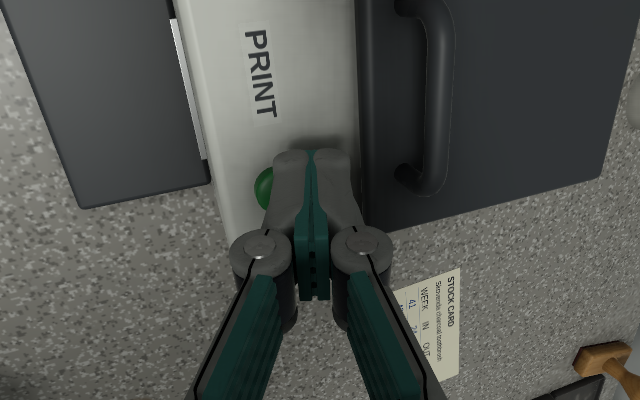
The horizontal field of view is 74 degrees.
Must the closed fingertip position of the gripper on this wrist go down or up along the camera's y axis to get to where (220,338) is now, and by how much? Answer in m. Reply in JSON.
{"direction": "down", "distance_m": 0.026}

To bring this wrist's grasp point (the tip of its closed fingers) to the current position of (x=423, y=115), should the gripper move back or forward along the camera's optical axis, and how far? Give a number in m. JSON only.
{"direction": "forward", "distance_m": 0.022}

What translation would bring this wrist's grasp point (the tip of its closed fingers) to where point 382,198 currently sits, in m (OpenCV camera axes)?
(0.027, -0.002, 0.032)

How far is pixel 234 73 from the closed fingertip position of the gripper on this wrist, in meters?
0.050

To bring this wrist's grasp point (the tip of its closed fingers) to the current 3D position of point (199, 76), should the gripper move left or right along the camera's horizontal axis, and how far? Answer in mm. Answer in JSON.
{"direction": "left", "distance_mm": 37}

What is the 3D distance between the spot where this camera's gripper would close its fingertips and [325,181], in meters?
0.015

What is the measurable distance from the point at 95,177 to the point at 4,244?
3.00 inches

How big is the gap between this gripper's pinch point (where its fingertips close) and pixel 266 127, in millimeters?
35

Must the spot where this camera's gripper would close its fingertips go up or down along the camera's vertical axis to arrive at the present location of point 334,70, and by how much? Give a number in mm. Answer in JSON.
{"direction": "up", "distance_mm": 47}

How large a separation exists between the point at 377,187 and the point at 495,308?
0.886 feet

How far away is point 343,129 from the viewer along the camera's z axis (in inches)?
6.39

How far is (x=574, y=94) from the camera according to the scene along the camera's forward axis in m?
0.177

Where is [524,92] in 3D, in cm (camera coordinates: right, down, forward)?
(8.1, -4.2, 16.8)

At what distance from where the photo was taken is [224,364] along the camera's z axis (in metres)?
0.078

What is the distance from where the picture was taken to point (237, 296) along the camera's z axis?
91mm

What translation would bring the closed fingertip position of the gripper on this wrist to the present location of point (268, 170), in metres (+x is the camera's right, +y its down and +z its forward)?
(-0.017, -0.012, 0.021)

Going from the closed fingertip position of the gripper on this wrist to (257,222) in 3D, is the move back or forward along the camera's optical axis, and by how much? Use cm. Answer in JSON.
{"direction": "forward", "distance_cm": 3.1}

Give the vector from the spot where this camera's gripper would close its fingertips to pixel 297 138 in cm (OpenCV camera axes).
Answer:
(-0.6, -2.4, 2.1)

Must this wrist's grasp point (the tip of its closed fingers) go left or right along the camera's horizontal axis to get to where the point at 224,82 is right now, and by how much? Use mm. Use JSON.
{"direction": "left", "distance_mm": 29}

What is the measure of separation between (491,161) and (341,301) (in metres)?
0.106
